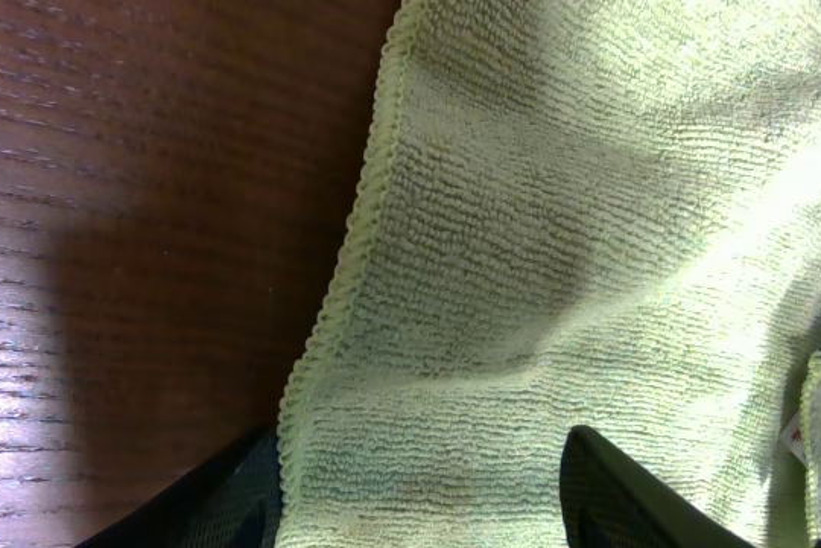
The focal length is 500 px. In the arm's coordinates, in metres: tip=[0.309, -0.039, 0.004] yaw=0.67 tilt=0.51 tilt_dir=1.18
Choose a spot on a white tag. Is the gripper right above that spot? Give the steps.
White tag: at (791, 436)
Spot straight below the gripper: (385, 416)
Error right in the image ≈ 0.161 m
Error up in the image ≈ -0.043 m
Image right, in the arm's axes = (cos(yaw), sin(yaw)) = (cos(0.67), sin(0.67)) = (0.784, 0.621)
Image up, in the arm's axes = (-sin(yaw), cos(yaw)) = (-0.621, 0.784)
Move = error right × image right + error up × image up = 0.161 × (0.784, 0.621) + (-0.043) × (-0.621, 0.784) = (0.153, 0.066) m
Target = tip + move = (0.309, -0.039) + (0.153, 0.066) = (0.462, 0.027) m
Length of the move = √(0.153² + 0.066²) = 0.167 m
Lined up (within 0.02 m)? 0.167 ≥ 0.02, so no
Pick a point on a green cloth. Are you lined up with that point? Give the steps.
Green cloth: at (625, 219)
Spot straight below the gripper: (385, 416)
Error right in the image ≈ 0.064 m
Error up in the image ≈ 0.042 m
Image right, in the arm's axes = (cos(yaw), sin(yaw)) = (cos(0.67), sin(0.67)) = (0.784, 0.621)
Image up, in the arm's axes = (-sin(yaw), cos(yaw)) = (-0.621, 0.784)
Move = error right × image right + error up × image up = 0.064 × (0.784, 0.621) + 0.042 × (-0.621, 0.784) = (0.024, 0.073) m
Target = tip + move = (0.309, -0.039) + (0.024, 0.073) = (0.333, 0.034) m
Length of the move = √(0.024² + 0.073²) = 0.077 m
Lined up (within 0.02 m)? 0.077 ≥ 0.02, so no
